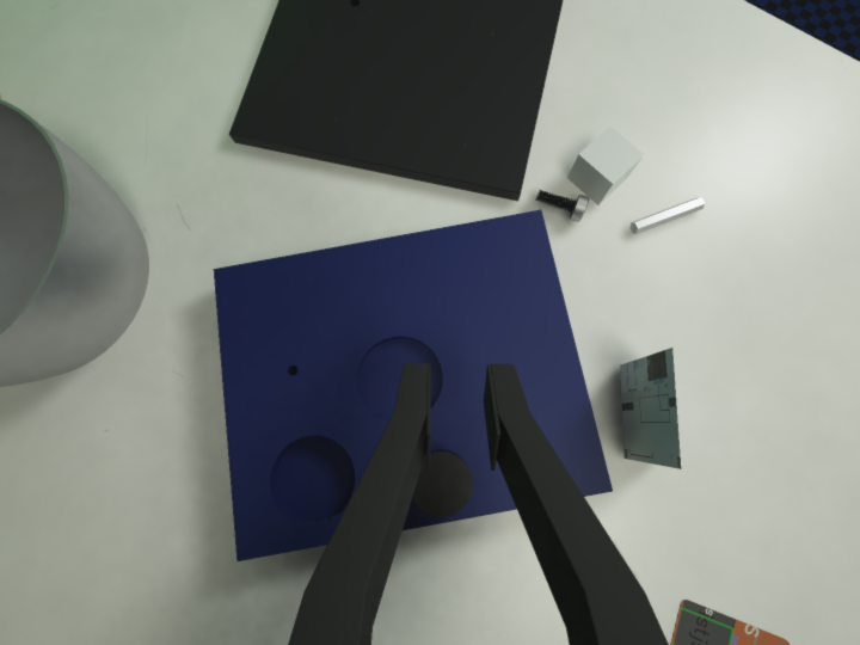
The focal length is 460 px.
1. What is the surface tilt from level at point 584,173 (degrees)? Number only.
90
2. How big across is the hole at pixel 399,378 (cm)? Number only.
4.4
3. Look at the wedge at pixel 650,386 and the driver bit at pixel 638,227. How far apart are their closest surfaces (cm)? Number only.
7.7
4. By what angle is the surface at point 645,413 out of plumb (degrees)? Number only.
0
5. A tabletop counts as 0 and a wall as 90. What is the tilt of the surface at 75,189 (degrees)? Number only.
89
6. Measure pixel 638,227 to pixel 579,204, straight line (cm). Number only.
3.8
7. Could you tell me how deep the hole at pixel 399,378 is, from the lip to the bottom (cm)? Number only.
0.5
